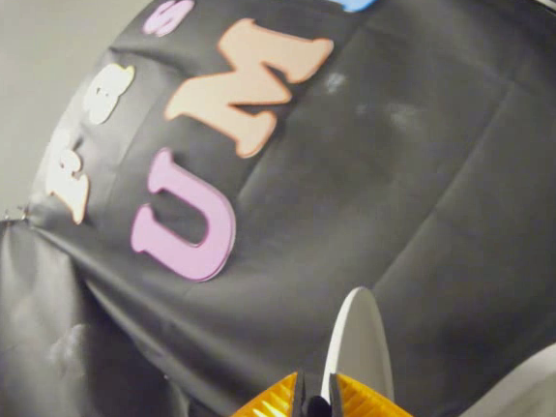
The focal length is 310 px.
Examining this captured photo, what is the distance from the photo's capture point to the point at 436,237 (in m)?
0.45

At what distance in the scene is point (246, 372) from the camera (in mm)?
596

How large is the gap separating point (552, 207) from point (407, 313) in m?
0.33

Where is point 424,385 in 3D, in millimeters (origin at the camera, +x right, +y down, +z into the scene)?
(261, 376, 440)

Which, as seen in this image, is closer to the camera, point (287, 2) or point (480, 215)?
point (480, 215)

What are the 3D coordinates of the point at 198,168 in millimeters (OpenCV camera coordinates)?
(-178, -102, 677)

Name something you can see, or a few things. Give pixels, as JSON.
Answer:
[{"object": "white toilet lid", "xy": [361, 339]}]

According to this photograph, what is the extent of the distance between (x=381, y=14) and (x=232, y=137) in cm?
43.5

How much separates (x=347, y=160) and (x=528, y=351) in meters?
0.52

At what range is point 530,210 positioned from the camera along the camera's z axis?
1.235 ft

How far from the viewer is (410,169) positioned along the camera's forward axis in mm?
474

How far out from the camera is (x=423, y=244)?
461 mm

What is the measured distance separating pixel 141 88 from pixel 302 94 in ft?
1.75

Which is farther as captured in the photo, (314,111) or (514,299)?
(314,111)

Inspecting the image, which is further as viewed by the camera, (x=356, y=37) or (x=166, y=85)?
(x=166, y=85)

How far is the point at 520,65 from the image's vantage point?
1.217ft

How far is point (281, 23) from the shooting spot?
59.3 centimetres

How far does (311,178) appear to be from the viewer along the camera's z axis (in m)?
0.55
